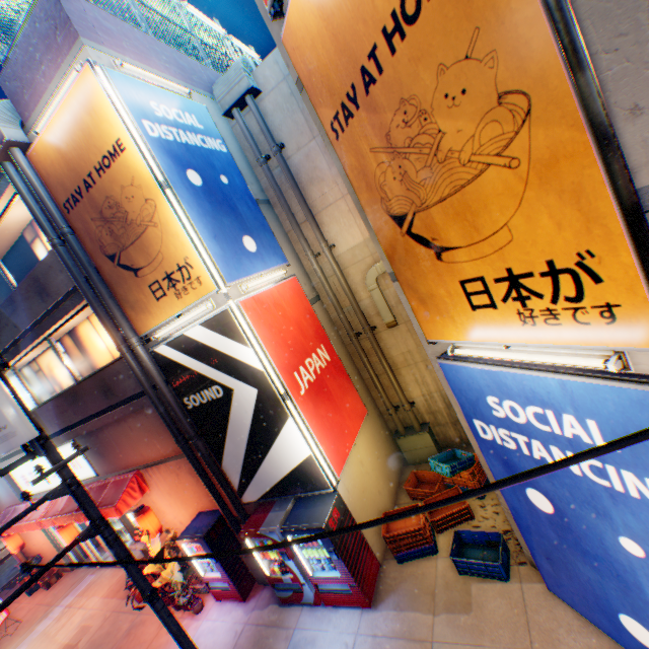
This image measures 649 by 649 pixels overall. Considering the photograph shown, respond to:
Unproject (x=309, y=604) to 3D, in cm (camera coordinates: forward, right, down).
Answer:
(719, -33, 621)

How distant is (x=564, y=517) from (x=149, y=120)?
359 inches

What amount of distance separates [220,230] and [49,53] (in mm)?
4269

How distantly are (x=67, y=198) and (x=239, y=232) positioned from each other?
350 cm

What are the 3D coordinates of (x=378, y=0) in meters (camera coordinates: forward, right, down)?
(2.68, 0.45, -2.68)

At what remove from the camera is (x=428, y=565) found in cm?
670

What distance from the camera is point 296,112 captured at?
809cm

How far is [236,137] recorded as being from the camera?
8852 mm

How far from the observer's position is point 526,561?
19.3ft

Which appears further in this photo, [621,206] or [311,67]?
[311,67]

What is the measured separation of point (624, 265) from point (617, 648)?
5631 mm

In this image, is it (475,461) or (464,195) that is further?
(475,461)

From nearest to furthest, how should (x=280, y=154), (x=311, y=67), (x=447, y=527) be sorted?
(x=311, y=67)
(x=447, y=527)
(x=280, y=154)

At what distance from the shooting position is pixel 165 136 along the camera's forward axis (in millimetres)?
6383

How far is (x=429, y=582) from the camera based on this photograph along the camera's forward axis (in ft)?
20.9

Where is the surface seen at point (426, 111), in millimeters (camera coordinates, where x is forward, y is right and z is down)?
(2816, 885, -1853)

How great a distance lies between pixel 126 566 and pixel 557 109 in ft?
29.1

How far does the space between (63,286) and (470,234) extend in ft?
30.3

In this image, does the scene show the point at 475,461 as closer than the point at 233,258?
No

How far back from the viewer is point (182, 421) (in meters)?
7.49

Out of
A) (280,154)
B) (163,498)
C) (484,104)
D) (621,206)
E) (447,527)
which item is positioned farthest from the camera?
(163,498)

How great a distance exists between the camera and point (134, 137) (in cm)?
568

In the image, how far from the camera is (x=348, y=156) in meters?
4.06
